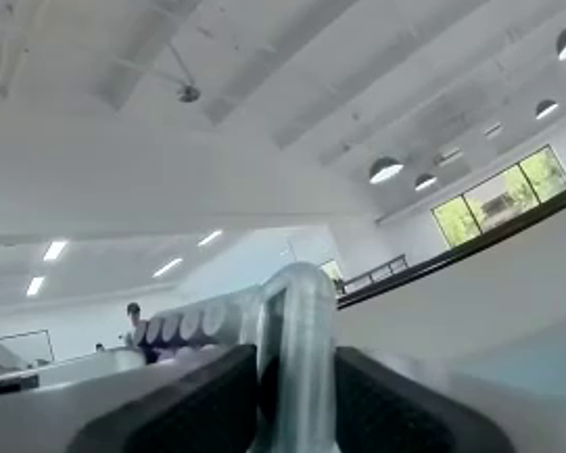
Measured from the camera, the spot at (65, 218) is 233 cm away.
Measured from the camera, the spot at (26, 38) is 167 cm away.
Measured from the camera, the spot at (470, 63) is 437 cm away.
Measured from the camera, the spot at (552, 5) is 339 cm away.
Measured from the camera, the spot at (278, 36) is 315 cm away.
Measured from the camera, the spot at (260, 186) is 443 cm away.
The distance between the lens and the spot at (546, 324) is 58 cm.
